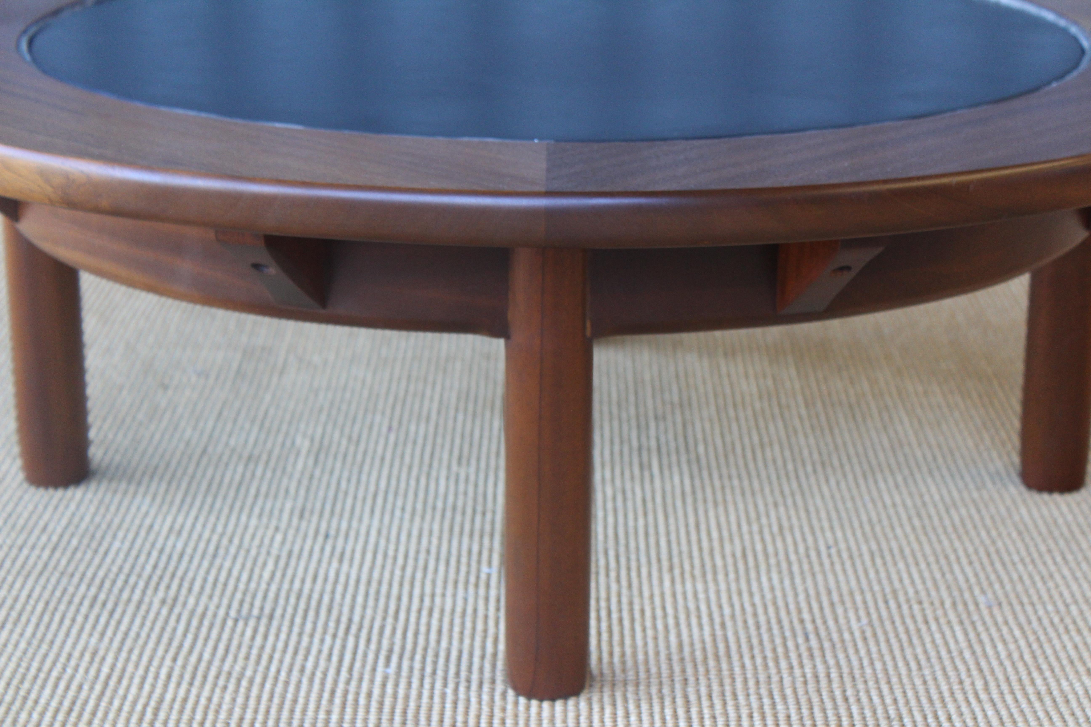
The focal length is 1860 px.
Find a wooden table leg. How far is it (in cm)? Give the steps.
Position in the image: (547, 474)
Opposite edges: (547, 697), (550, 252)
Apparent size = √((550 − 547)² + (697 − 252)²) = 445 px
Real size ≈ 34.0 cm
Distance = focal length × real size ÷ apparent size = 1860 × 34.0 ÷ 445 = 142.1 cm
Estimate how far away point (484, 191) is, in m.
1.215
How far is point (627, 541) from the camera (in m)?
1.753
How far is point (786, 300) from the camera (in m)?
1.339
